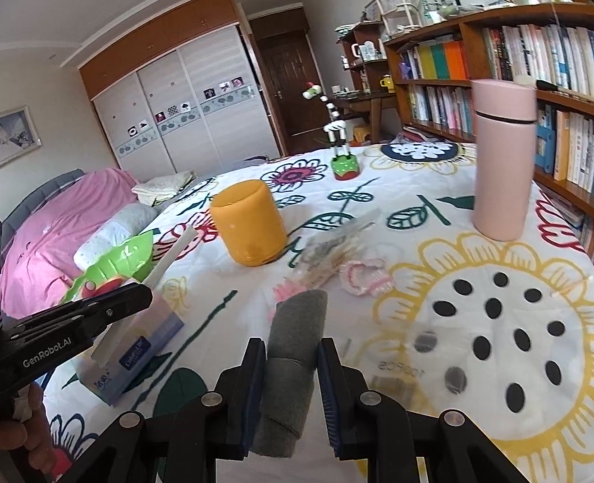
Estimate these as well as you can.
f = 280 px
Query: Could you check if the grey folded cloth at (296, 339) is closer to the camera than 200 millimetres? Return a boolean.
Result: true
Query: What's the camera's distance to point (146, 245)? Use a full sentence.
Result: From the viewpoint of this photo, point (146, 245) is 397 millimetres away.
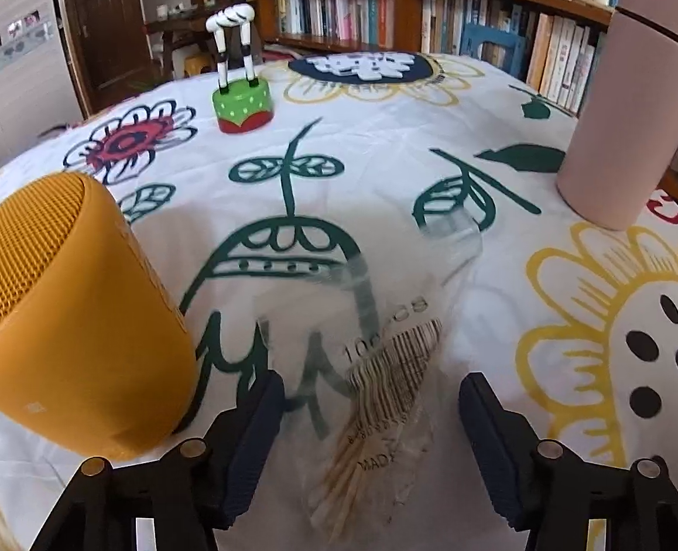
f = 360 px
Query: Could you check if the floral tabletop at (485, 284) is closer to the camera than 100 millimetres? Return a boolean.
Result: false
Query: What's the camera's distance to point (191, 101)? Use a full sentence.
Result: From the viewpoint of this photo, point (191, 101) is 305 millimetres away.
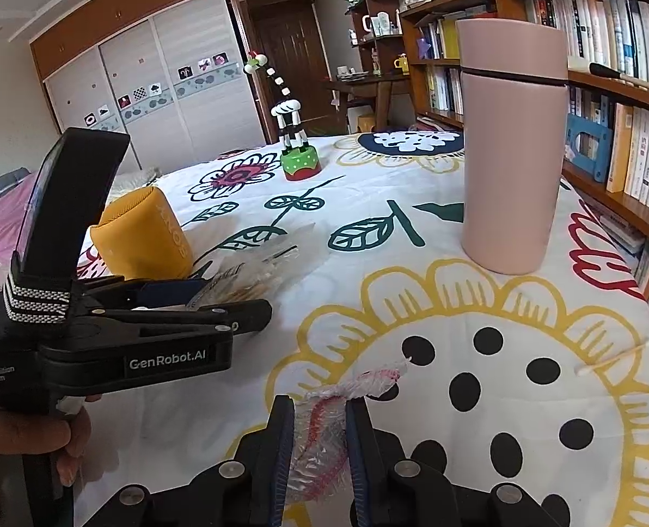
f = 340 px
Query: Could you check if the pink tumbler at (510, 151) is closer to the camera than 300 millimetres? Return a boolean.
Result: true
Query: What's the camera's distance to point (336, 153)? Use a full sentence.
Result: From the viewpoint of this photo, point (336, 153) is 450 millimetres away.
